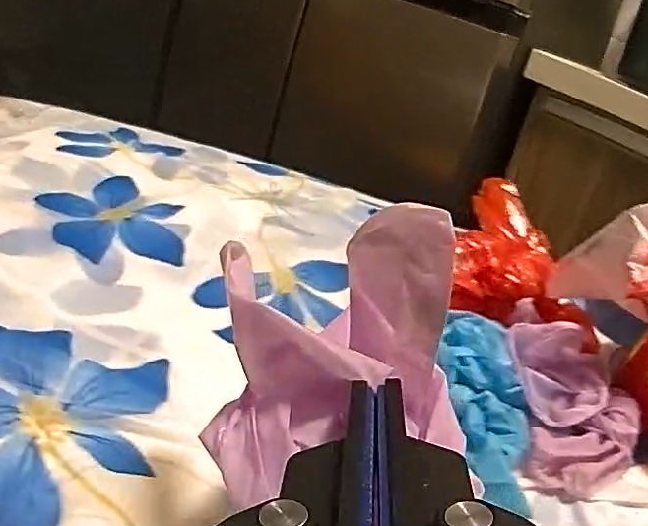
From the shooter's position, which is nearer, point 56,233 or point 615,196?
point 56,233

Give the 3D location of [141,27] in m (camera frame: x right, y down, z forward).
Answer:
(-0.402, -0.504, 1.186)

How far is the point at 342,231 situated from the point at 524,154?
0.64 m

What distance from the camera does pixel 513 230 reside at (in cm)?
31.4

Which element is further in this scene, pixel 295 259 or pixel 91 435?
pixel 295 259

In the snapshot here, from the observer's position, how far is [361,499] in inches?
3.45

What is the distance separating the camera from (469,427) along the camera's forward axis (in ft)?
0.73

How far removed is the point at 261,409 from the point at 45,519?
81mm

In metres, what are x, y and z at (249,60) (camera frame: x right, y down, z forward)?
(-0.142, -0.372, 1.063)

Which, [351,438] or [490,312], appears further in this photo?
[490,312]

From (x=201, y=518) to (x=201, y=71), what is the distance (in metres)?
1.10

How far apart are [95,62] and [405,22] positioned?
2.216 ft

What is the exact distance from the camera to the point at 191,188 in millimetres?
399

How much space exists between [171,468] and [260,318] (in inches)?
3.33

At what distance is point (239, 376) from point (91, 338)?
0.212 feet

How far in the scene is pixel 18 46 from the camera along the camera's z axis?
98.7 centimetres

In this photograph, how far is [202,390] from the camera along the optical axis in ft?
0.76

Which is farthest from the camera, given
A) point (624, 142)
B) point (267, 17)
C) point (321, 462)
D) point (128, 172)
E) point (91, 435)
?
point (267, 17)

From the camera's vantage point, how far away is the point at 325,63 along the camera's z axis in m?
0.97

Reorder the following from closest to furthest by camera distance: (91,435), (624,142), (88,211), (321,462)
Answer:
(321,462) < (91,435) < (88,211) < (624,142)

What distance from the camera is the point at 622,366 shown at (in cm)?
26.1

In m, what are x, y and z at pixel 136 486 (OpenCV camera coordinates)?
(-0.062, 0.072, 0.179)

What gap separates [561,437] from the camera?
0.780 ft
